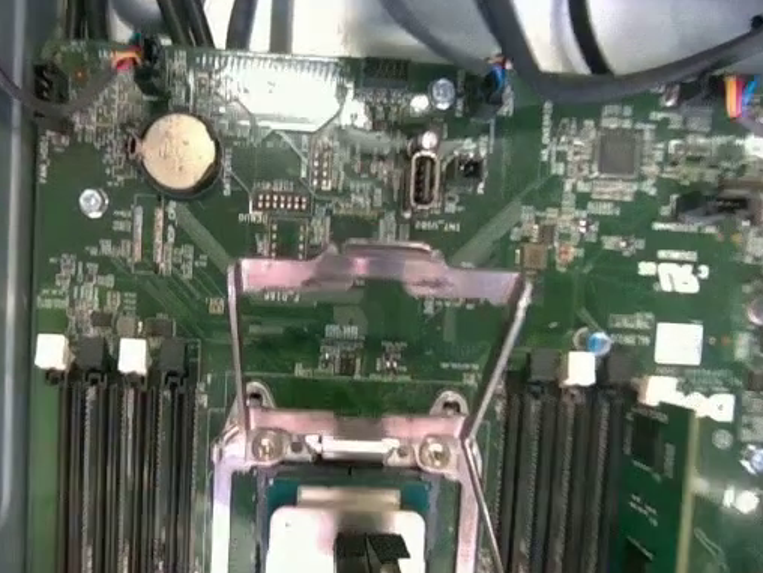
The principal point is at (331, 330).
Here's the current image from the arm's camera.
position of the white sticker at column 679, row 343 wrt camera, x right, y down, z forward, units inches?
[4.1, 0.2, 6.9]
